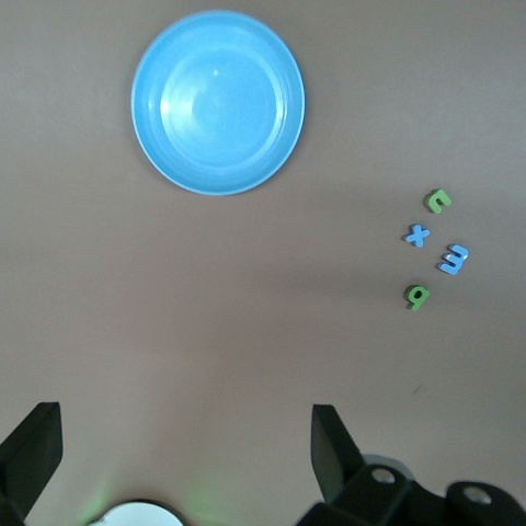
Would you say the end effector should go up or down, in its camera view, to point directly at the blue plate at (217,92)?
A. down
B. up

B. up

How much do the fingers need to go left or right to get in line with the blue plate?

0.6 inches to the right

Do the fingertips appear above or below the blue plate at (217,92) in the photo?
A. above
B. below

B. below

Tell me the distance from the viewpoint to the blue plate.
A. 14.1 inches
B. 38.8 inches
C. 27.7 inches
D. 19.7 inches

D. 19.7 inches

